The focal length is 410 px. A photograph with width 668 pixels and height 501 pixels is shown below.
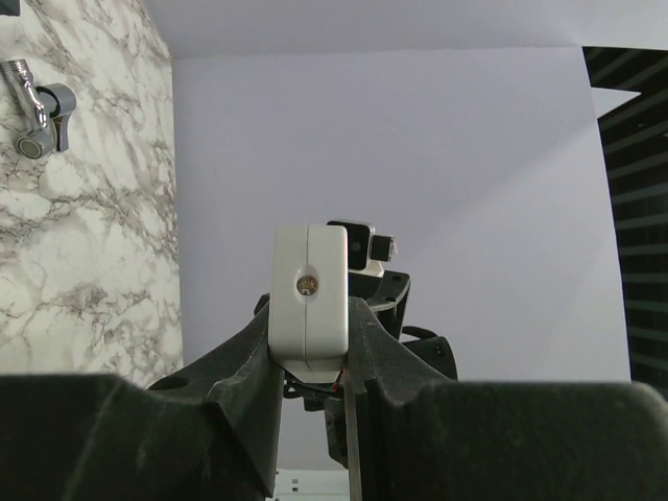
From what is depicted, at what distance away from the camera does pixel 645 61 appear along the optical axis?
2137 mm

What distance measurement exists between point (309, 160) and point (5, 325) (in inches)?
25.34

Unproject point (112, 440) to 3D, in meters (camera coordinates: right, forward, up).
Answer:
(-0.021, 0.038, -0.018)

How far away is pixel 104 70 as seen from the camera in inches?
21.32

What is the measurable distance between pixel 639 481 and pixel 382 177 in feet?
2.872

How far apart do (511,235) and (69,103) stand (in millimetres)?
799

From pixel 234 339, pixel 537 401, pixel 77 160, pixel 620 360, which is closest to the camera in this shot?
pixel 537 401

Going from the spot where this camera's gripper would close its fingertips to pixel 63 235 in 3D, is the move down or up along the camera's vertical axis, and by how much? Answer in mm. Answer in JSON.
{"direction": "up", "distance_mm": 40}

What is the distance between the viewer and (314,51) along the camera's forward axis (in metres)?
0.902

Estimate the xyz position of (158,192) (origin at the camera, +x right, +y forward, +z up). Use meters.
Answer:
(-0.317, 0.721, 0.112)

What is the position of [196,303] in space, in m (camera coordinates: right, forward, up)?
(-0.286, 0.832, -0.097)

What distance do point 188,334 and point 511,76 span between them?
894 mm

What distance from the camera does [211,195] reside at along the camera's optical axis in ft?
2.814

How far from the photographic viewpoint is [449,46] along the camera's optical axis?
0.911 metres

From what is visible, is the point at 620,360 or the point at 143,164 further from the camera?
the point at 620,360

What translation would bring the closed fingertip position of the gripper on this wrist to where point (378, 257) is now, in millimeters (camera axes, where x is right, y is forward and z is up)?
(43, 214, 17)

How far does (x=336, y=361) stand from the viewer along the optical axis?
0.340 feet

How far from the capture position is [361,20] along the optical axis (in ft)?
2.666

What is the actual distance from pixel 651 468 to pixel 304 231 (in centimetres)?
8.6

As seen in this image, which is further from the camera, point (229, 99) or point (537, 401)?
point (229, 99)

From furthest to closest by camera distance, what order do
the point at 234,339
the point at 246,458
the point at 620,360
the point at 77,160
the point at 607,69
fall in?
the point at 607,69
the point at 620,360
the point at 77,160
the point at 234,339
the point at 246,458

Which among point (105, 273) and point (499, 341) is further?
point (499, 341)

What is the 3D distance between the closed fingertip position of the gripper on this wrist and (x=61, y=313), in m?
0.381

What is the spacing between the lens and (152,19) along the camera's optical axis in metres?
0.749

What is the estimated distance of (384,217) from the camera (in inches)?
34.36

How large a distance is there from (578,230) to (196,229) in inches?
31.91

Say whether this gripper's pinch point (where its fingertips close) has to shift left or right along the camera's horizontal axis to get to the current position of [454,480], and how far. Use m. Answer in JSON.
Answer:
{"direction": "right", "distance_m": 0.016}
